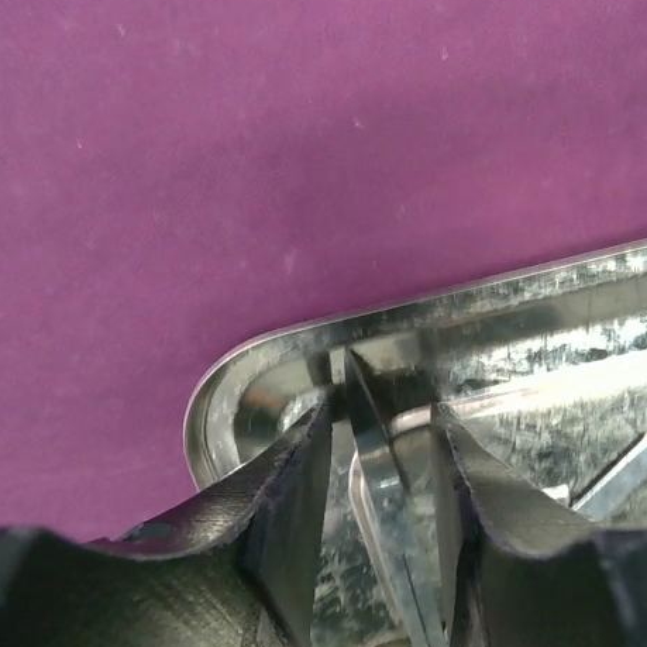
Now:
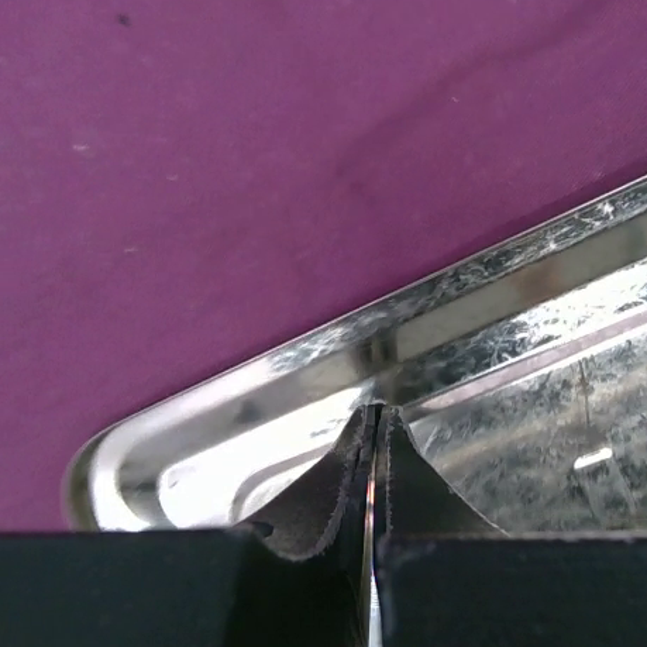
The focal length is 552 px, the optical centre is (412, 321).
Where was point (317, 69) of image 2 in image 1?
out of view
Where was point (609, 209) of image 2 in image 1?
out of view
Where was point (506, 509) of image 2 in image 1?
out of view
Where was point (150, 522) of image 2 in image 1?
hidden
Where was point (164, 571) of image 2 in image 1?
on the gripper
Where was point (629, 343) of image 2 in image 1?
out of view
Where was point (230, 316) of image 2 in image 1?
[450, 229]
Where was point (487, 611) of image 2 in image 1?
on the gripper
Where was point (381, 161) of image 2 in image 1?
out of view
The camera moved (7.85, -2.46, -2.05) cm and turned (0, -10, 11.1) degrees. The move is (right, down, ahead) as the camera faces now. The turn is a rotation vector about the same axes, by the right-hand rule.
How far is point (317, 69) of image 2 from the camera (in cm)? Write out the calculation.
In image 1: out of view, so can't triangulate
Depth by eye ≈ 13.0 cm
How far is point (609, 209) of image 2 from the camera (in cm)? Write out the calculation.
In image 1: out of view, so can't triangulate
Depth by eye ≈ 13.5 cm
